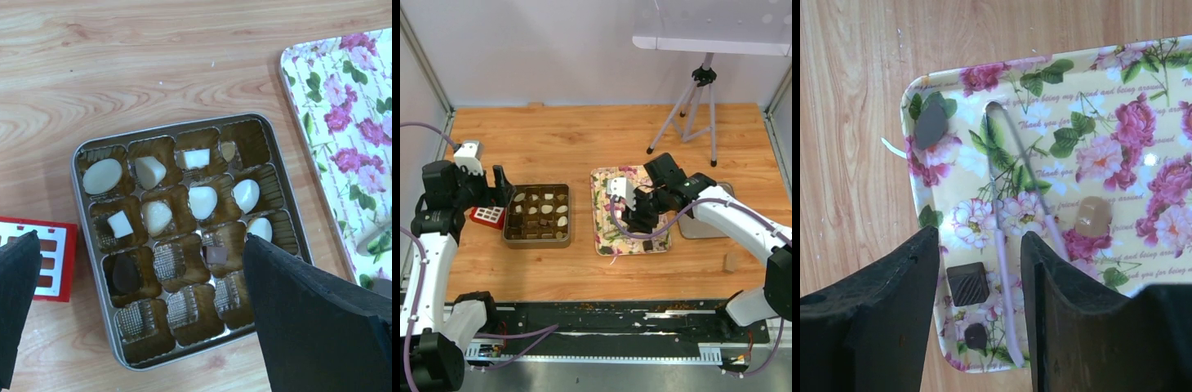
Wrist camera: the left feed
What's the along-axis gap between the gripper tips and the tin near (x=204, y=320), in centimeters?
about 3.1 cm
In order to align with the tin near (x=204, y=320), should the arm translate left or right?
right
